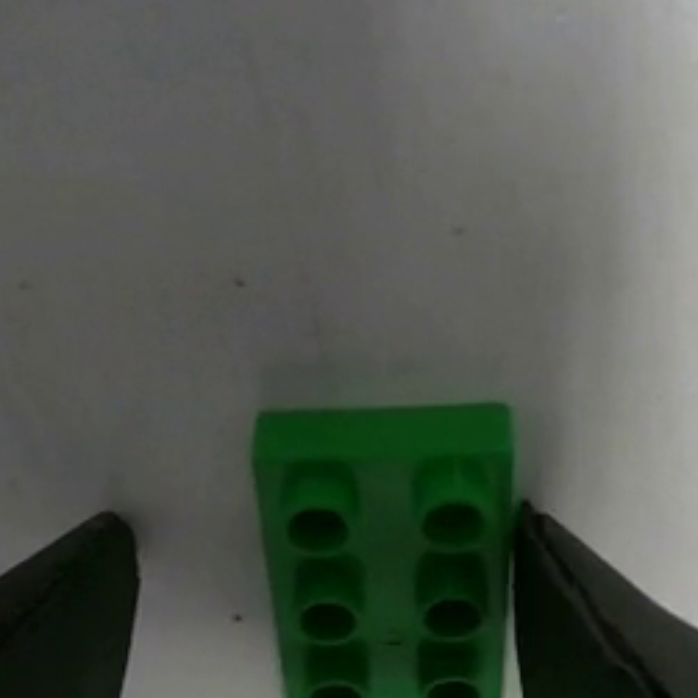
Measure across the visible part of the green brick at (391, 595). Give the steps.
True size: about 3.0 cm
Edge pixels: (274, 598), (504, 593)
Apparent size = sqrt((504 - 274)^2 + (598 - 593)^2) = 230 px
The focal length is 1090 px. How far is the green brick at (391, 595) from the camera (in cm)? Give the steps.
Depth = focal length * true size / apparent size = 1090 * 3.0 / 230 = 14.2 cm
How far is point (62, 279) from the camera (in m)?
0.12
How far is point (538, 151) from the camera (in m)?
0.12
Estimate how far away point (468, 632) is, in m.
0.14
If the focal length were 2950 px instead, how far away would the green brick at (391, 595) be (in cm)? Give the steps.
Depth = focal length * true size / apparent size = 2950 * 3.0 / 230 = 38.5 cm
